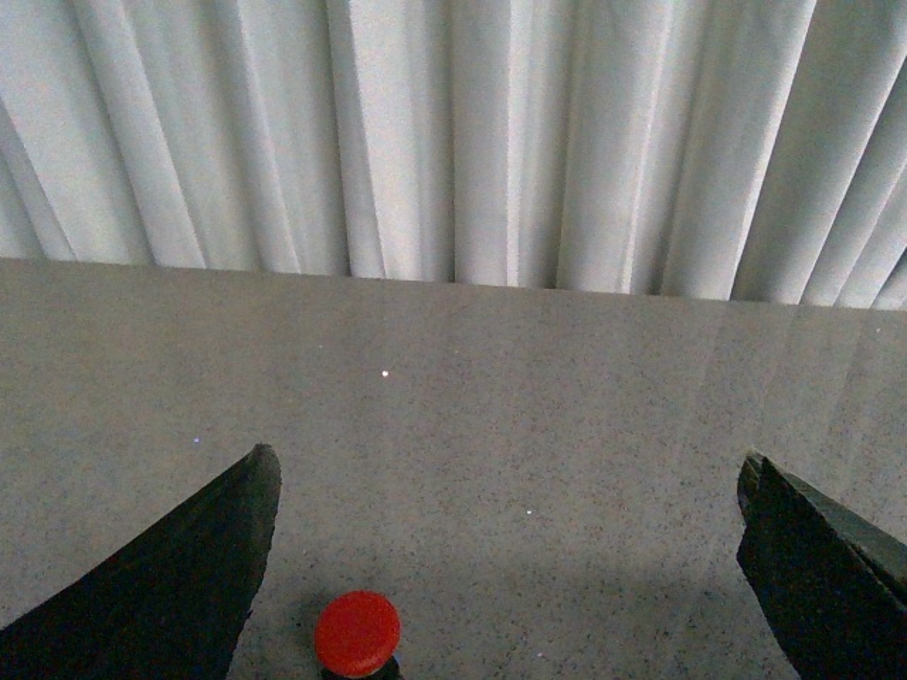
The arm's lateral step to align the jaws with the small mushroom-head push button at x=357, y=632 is 5.0 cm left.
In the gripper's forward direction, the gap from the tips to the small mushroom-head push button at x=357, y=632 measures 7.2 cm.
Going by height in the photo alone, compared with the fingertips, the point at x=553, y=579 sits lower.
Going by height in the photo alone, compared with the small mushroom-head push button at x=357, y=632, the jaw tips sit higher.
